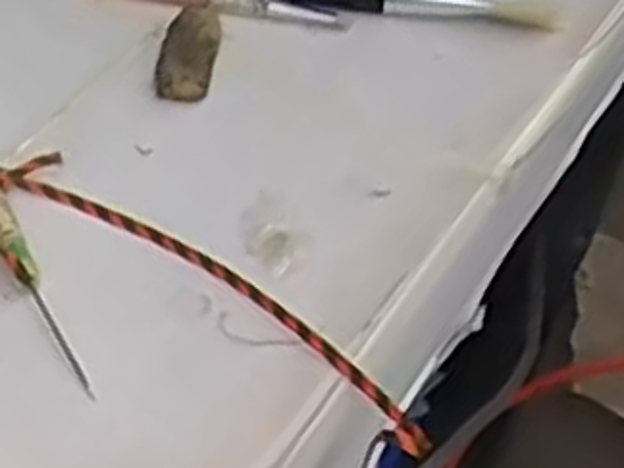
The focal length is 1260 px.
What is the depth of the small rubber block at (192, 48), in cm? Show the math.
Opposite edges: (201, 5), (175, 102)
True size ≈ 4.2 cm
Size in the image = √((201 − 175)² + (102 − 5)²) = 100 px
Distance = focal length × true size / size in the image = 1260 × 4.2 / 100 = 52.9 cm
